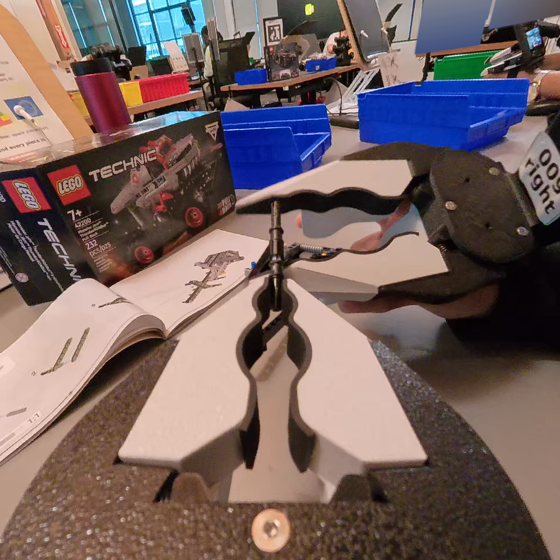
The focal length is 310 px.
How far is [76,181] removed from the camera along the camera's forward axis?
1.053ft

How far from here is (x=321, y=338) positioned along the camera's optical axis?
9.6 cm

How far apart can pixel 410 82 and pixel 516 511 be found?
1.044m

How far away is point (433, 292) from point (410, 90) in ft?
3.030

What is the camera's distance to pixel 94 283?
32.4 centimetres

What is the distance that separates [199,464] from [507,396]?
0.229m

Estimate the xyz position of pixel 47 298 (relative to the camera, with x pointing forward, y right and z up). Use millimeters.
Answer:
(358, -271, -25)

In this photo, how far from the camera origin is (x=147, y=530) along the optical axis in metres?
0.045

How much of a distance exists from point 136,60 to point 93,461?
17.478 ft

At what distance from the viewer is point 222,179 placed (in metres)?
0.500

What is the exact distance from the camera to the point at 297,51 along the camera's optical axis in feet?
10.763

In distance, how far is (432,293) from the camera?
161mm

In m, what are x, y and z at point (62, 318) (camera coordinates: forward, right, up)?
(0.292, -0.208, -0.040)

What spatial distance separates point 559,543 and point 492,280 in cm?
13.1

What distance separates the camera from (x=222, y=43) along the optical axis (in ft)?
12.090

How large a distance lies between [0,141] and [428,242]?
0.469 metres

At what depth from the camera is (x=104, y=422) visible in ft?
0.220

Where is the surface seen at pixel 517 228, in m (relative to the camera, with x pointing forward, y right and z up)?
(0.180, 0.129, 0.026)
